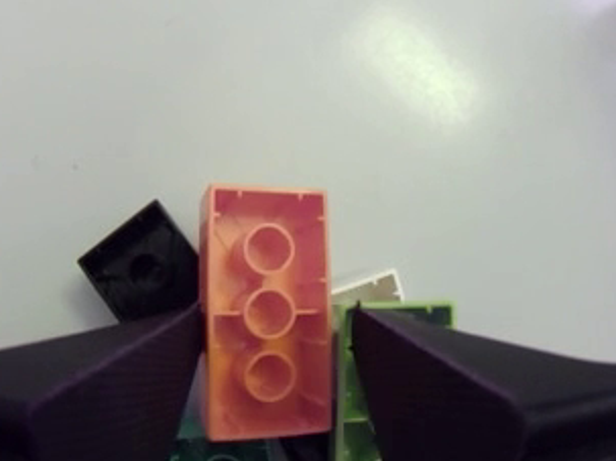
> Reading the scene right to left like a line of text, which comes first, the light green brick seen at [371, 457] or the long orange brick seen at [265, 334]?
the light green brick
> Which way does the long orange brick seen at [265, 334] slide in the picture if it's pulled toward the black brick seen at [137, 258], right or left?
left
> Which way in the image should the light green brick seen at [371, 457] be dragged so it ends up nearer the black brick seen at [137, 258], right or left?
left
